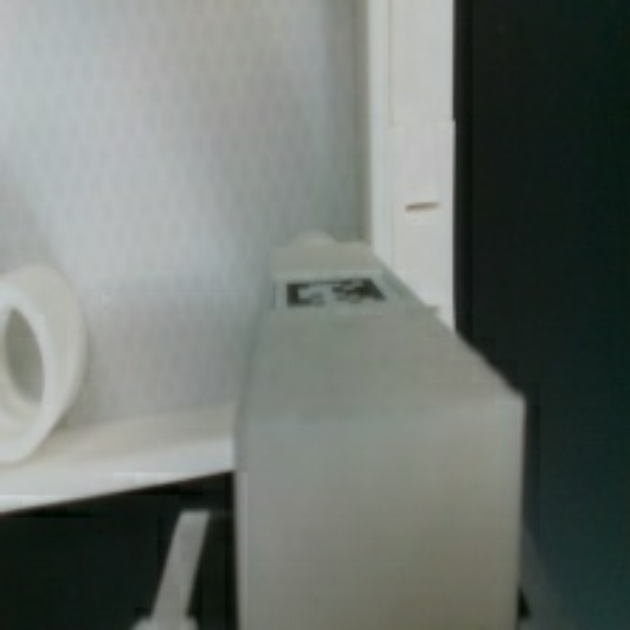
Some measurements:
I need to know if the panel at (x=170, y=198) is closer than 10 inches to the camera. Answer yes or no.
Yes.
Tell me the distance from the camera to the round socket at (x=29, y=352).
Roughly 6.6 inches from the viewpoint.
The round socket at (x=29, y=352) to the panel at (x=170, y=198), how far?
approx 2.5 inches
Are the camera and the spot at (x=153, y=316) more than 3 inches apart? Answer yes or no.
Yes.
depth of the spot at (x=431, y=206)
About 5.8 inches from the camera.
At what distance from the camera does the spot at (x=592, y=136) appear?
That's 7.1 inches.
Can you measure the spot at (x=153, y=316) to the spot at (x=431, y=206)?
roughly 4.1 inches
